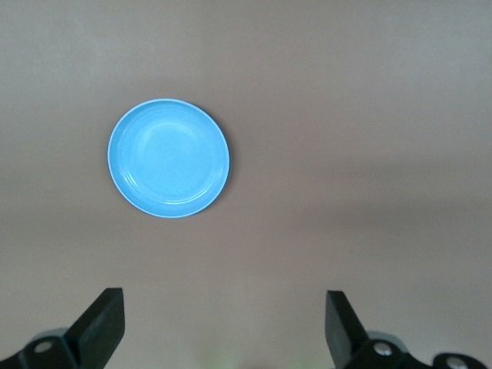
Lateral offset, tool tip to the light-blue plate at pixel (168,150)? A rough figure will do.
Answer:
Left: 5 in.
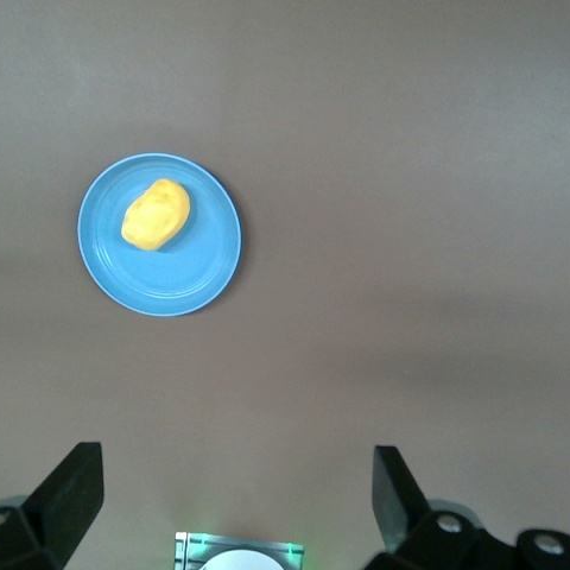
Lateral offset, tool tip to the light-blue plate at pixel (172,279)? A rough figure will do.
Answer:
Left: 4 in.
